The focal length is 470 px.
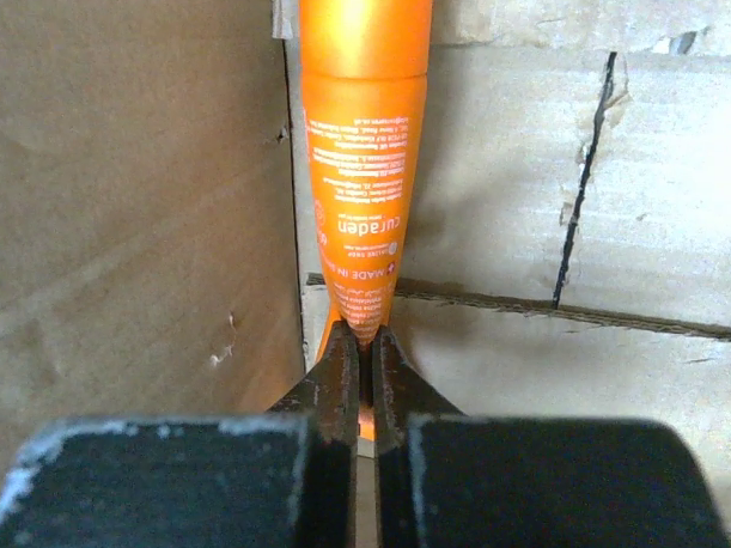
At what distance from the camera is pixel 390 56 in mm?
87

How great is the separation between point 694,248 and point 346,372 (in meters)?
0.106

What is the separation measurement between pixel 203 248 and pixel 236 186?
2.0 centimetres

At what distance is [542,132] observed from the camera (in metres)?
0.128

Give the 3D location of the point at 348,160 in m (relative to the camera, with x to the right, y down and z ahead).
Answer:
(-0.003, -0.024, 0.099)

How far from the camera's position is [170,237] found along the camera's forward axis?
10.0cm

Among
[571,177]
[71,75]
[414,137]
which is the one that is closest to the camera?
[71,75]

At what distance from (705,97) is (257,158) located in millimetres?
115

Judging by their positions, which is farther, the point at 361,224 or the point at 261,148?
the point at 261,148

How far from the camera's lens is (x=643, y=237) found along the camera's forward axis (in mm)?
133

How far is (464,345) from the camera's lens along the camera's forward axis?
0.161 meters

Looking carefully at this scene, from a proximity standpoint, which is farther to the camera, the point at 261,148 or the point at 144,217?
the point at 261,148

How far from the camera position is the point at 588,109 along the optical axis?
122mm

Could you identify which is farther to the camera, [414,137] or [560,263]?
[560,263]

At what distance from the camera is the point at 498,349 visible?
15.9cm

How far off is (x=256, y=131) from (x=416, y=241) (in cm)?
6.0

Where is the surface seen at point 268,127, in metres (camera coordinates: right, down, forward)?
(-0.027, -0.041, 0.133)

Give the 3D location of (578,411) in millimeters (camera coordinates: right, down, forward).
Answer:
(75, 48, 161)

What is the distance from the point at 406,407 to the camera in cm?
8.2

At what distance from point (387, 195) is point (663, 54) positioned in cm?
7.7

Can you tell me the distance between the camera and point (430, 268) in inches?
6.15

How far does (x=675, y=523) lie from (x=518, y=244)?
0.396 feet

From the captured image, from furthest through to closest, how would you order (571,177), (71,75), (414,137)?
(571,177)
(414,137)
(71,75)
